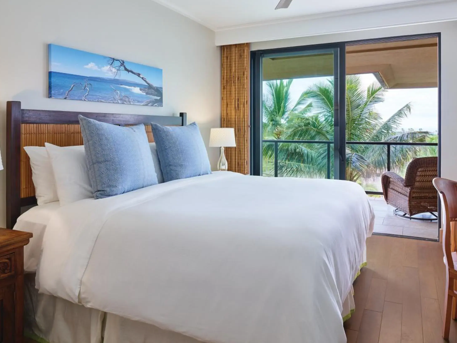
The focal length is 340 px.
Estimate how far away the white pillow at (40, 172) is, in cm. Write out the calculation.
Endpoints: (34, 146), (49, 203)
Physical size ≈ 39.0 cm
Apparent size = √((49 − 34)² + (203 − 146)²) = 59 px
Distance = focal length × physical size / apparent size = 340 × 39.0 / 59 = 224.7 cm
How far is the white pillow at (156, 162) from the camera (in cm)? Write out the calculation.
Endpoints: (151, 142), (161, 183)
Physical size ≈ 35.7 cm
Apparent size = √((161 − 151)² + (183 − 142)²) = 42 px
Distance = focal length × physical size / apparent size = 340 × 35.7 / 42 = 289.0 cm
